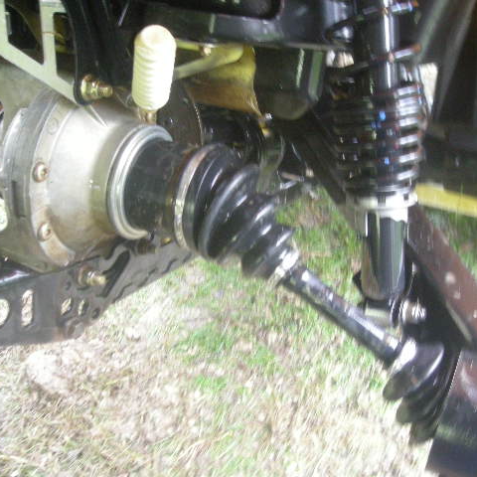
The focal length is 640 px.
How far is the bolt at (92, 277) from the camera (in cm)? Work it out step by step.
Endpoints: (78, 275), (106, 282)
Physical size: about 2.8 cm
Apparent size = sqrt((106 - 78)^2 + (282 - 275)^2) = 29 px
Distance = focal length * physical size / apparent size = 640 * 2.8 / 29 = 61.8 cm
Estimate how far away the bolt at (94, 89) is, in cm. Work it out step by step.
Endpoints: (79, 88), (113, 88)
Physical size: about 2.9 cm
Apparent size = 113 - 79 = 34 px
Distance = focal length * physical size / apparent size = 640 * 2.9 / 34 = 54.6 cm
